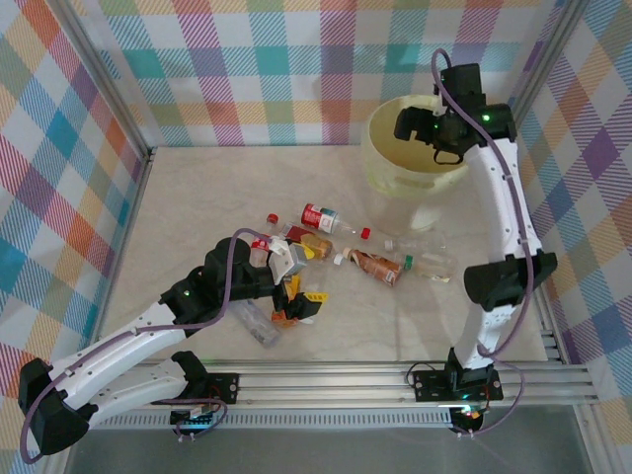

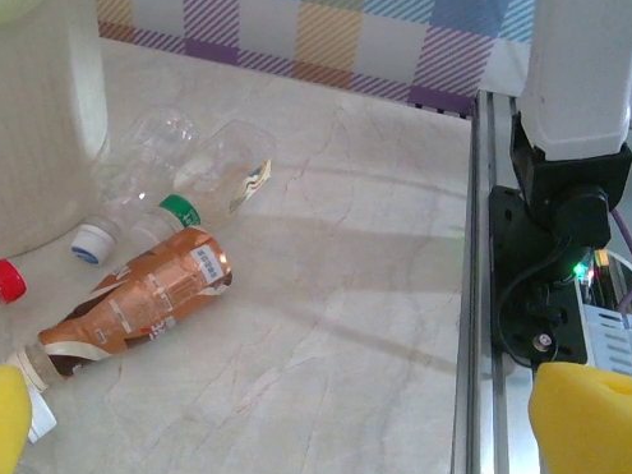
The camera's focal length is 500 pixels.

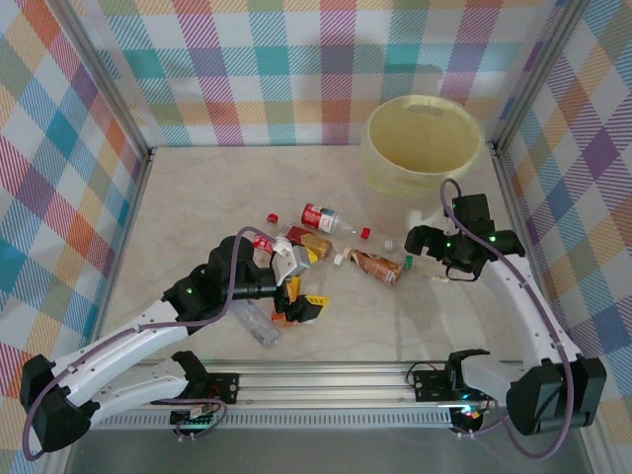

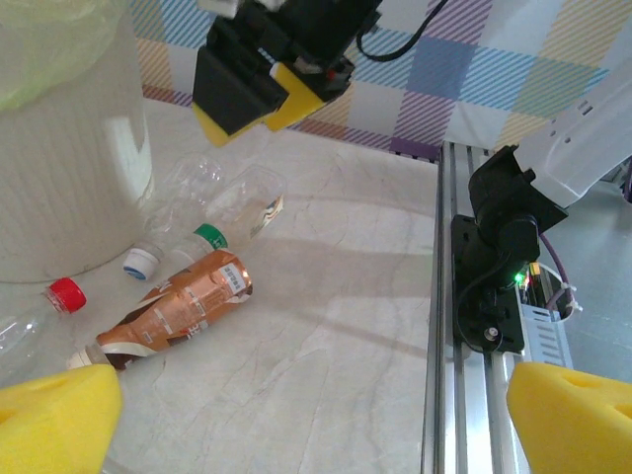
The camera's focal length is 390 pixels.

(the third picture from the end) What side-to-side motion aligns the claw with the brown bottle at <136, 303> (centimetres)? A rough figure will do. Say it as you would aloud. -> Left: ten centimetres
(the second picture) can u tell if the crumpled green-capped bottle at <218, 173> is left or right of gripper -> Left
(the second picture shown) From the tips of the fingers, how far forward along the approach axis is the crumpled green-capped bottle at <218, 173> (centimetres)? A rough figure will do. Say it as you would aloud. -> Forty centimetres
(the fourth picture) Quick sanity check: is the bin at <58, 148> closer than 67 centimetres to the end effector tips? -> Yep
